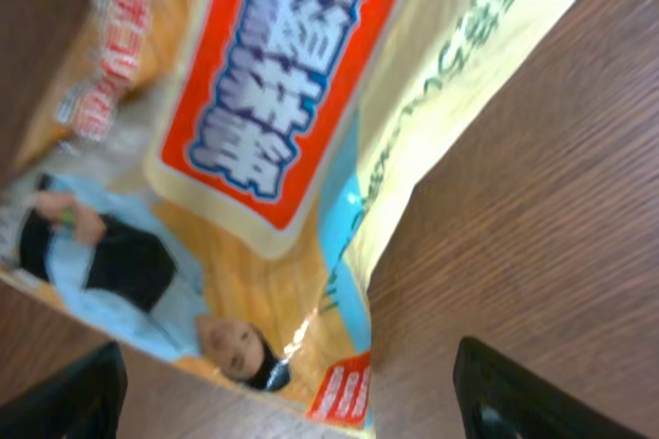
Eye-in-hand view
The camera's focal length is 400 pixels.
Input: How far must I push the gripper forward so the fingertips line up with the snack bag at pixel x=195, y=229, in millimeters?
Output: 22
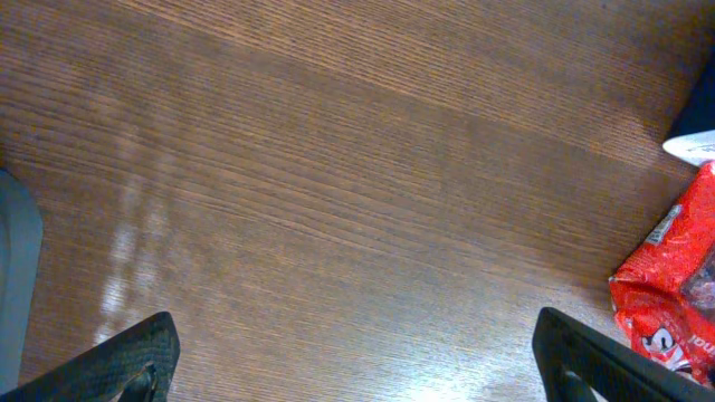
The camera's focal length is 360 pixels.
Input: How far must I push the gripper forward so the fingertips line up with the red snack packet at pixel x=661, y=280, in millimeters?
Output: 122
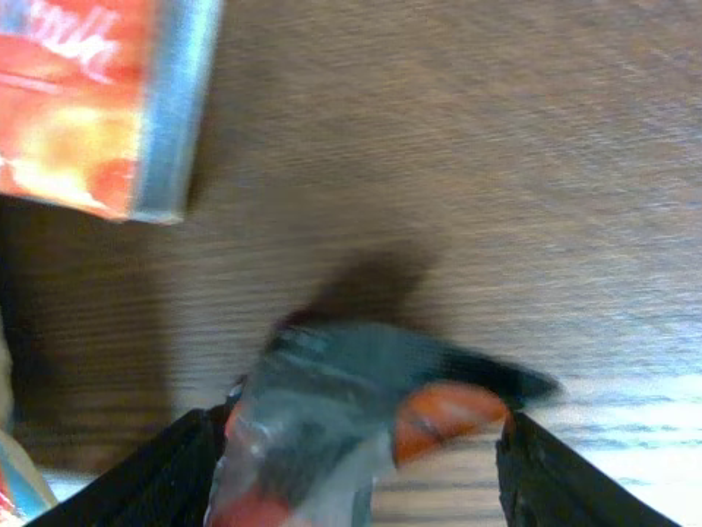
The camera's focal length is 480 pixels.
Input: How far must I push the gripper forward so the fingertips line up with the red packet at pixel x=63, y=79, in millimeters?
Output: 27
